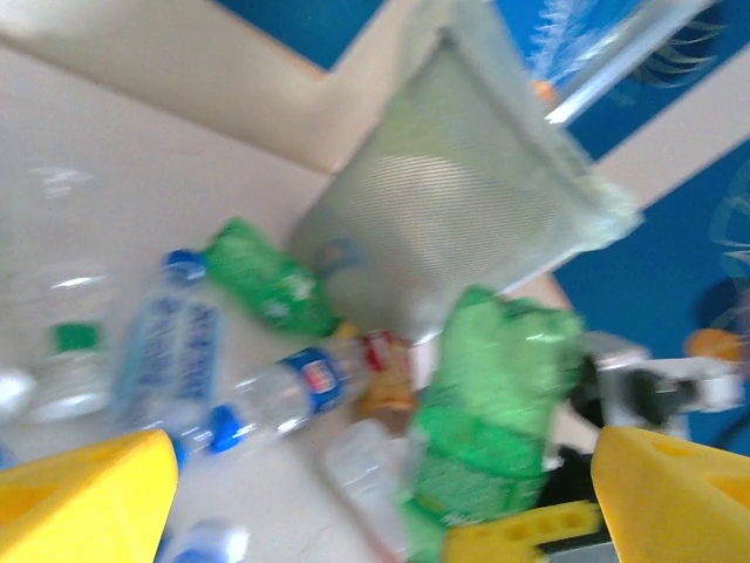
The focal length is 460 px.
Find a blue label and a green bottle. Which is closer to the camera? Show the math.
Blue label: pixel (316, 368), depth: about 36.8 cm
Green bottle: pixel (274, 287), depth: about 40.8 cm
Depths: 36.8 < 40.8
Closer: blue label
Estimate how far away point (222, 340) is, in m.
0.393
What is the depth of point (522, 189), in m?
0.366
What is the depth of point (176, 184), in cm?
47.2
